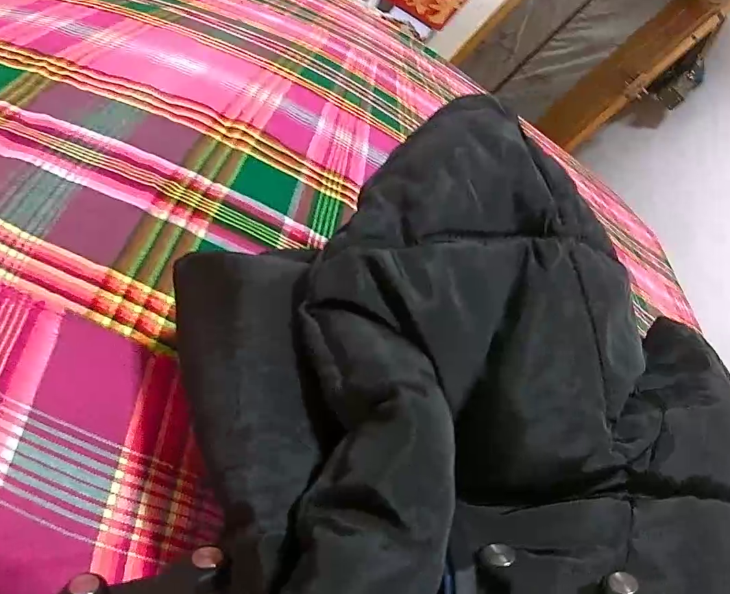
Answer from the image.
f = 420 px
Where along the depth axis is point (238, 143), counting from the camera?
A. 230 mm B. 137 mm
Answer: A.
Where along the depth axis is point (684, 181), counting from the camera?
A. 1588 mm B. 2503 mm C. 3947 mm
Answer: A.
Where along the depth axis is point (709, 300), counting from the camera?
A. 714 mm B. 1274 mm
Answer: B.
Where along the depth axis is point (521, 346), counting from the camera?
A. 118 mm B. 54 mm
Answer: A.
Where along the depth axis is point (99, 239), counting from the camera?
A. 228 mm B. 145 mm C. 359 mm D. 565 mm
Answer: B.
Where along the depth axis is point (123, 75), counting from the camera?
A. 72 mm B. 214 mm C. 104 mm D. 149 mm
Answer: B.
